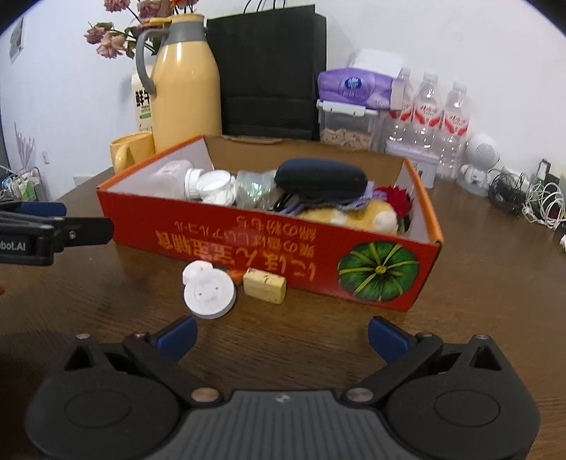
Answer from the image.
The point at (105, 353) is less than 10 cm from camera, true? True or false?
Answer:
true
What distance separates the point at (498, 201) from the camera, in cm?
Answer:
41.7 cm
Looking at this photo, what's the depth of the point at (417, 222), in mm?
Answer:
214 mm
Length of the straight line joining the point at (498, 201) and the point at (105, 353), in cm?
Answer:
64.6 cm
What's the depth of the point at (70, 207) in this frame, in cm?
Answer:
36.2 cm
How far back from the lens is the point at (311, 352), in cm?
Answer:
17.3 cm
